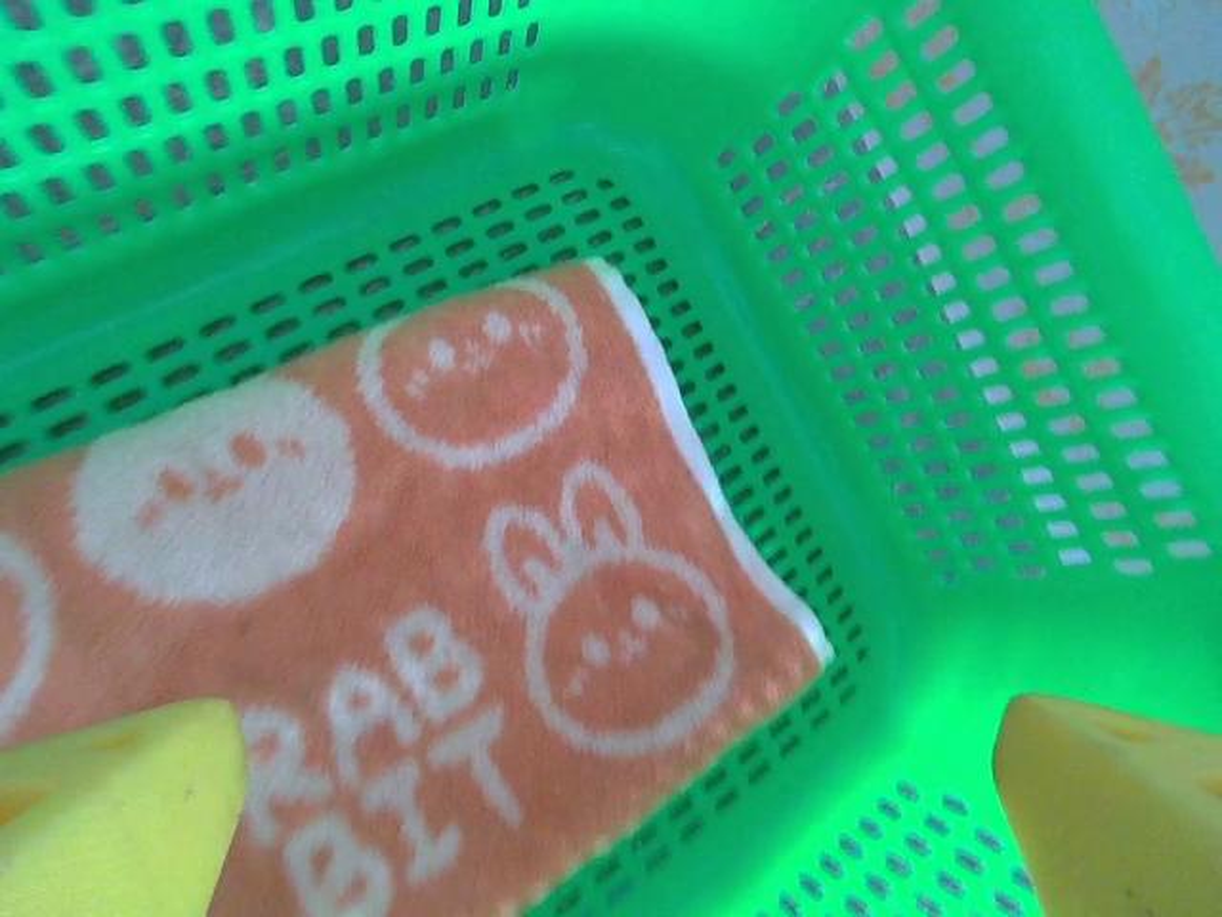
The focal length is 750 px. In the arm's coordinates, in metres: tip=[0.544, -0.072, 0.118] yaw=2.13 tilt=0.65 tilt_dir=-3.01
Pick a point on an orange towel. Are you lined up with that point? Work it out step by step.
Orange towel: at (447, 549)
Where the gripper would land if lowered vertically: (517, 653)
Offset right in the picture ~ -0.015 m
Offset up in the picture ~ 0.023 m
Picture right, in the arm's axes = (cos(yaw), sin(yaw)) = (cos(2.13), sin(2.13)) = (-0.531, 0.848)
Picture up, in the arm's axes = (-sin(yaw), cos(yaw)) = (-0.848, -0.531)
Move = offset right * picture right + offset up * picture up = -0.015 * (-0.531, 0.848) + 0.023 * (-0.848, -0.531) = (-0.012, -0.025) m
Target = tip + move = (0.544, -0.072) + (-0.012, -0.025) = (0.532, -0.097) m
Length of the move = sqrt((-0.012)**2 + (-0.025)**2) = 0.028 m
Lined up (within 0.02 m)? 0.028 >= 0.02, so no
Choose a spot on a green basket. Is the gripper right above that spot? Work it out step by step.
Green basket: at (898, 224)
Where the gripper would land if lowered vertically: (517, 653)
Offset right in the picture ~ 0.081 m
Offset up in the picture ~ 0.097 m
Picture right, in the arm's axes = (cos(yaw), sin(yaw)) = (cos(2.13), sin(2.13)) = (-0.531, 0.848)
Picture up, in the arm's axes = (-sin(yaw), cos(yaw)) = (-0.848, -0.531)
Move = offset right * picture right + offset up * picture up = 0.081 * (-0.531, 0.848) + 0.097 * (-0.848, -0.531) = (-0.125, 0.017) m
Target = tip + move = (0.544, -0.072) + (-0.125, 0.017) = (0.419, -0.055) m
Length of the move = sqrt((-0.125)**2 + 0.017**2) = 0.126 m
Lined up (within 0.02 m)? 0.126 >= 0.02, so no
